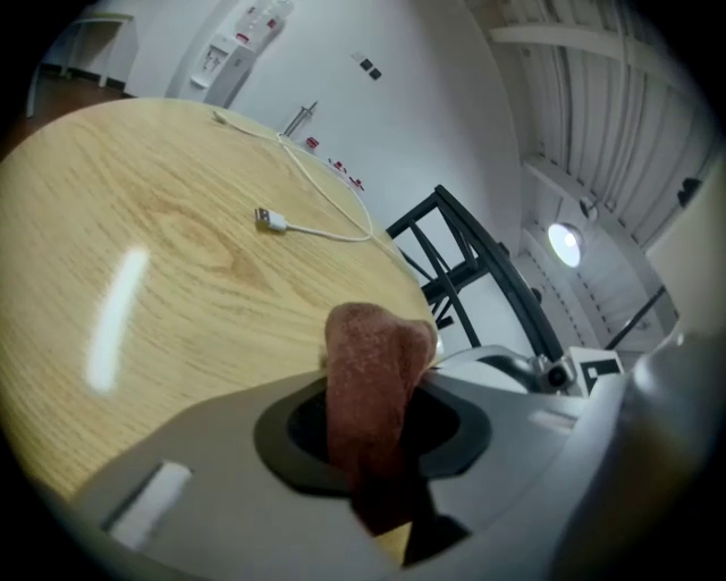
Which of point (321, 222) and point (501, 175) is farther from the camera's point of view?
point (501, 175)

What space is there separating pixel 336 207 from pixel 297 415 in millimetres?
265

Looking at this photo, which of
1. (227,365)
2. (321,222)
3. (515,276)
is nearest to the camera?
(227,365)

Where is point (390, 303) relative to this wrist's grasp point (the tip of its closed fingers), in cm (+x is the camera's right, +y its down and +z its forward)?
(2.8, -2.2, 11.5)

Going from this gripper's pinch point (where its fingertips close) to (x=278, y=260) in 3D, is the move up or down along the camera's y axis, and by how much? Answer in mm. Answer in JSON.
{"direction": "up", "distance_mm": 68}

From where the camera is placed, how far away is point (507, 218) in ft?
7.028

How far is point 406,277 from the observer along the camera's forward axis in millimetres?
351

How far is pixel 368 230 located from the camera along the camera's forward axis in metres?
0.312

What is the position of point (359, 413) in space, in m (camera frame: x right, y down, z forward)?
(-0.002, 0.058, 0.063)

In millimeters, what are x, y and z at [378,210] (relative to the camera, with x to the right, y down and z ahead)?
(165, -786, 1837)

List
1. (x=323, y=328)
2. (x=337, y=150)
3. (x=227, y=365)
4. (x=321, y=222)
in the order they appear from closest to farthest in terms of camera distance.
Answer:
(x=227, y=365) < (x=323, y=328) < (x=321, y=222) < (x=337, y=150)

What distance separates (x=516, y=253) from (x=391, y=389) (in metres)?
4.404

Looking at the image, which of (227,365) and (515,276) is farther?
(515,276)

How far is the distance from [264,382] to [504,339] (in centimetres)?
407.8

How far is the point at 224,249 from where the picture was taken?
3.43 inches

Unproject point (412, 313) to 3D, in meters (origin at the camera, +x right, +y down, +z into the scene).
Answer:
(0.079, 0.054, 0.269)

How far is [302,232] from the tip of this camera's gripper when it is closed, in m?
0.131

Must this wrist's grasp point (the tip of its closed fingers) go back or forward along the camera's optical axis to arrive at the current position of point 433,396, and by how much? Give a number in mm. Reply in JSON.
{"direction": "back", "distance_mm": 46}

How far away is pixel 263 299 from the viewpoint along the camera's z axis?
9.4 cm

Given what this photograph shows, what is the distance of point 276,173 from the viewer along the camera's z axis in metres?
0.176

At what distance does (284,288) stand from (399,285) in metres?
0.216

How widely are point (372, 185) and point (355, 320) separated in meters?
1.816

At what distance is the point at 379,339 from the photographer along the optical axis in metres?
0.071

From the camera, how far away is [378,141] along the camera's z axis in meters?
1.272

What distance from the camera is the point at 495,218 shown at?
83.67 inches

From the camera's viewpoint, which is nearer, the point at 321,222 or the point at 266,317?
the point at 266,317

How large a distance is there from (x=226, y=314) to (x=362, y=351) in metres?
0.070
